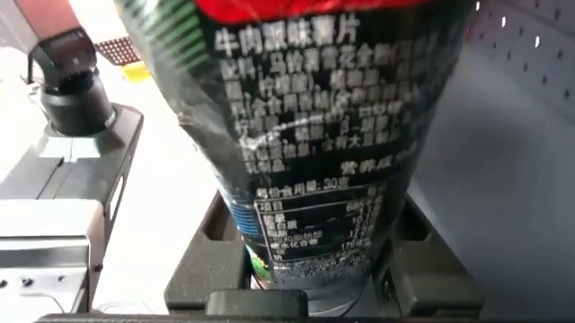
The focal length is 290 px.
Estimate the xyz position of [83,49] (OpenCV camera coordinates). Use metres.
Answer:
(-0.257, -0.141, 0.367)

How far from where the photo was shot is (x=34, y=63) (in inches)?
13.41

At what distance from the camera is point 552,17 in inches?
10.55

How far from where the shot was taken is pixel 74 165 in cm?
41.4

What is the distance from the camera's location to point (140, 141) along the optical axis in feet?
1.711

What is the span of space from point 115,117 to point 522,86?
0.560m

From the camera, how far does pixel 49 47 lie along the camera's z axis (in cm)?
33.7

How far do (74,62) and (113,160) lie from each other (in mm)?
145

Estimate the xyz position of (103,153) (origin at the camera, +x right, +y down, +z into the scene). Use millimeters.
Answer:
(-277, -11, 441)

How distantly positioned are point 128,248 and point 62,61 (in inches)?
9.69

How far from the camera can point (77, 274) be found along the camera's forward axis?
337 millimetres

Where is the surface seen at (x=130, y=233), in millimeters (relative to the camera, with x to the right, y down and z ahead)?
(-210, 99, 393)

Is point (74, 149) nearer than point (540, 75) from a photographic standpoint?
No

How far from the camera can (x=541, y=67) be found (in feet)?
0.920

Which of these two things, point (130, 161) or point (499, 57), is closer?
point (499, 57)

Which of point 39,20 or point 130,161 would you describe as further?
point 130,161

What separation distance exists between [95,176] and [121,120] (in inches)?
4.62

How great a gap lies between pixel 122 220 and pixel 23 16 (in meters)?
0.264

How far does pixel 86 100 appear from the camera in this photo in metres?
0.416

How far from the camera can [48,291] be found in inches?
12.54

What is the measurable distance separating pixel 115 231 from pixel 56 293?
97 mm
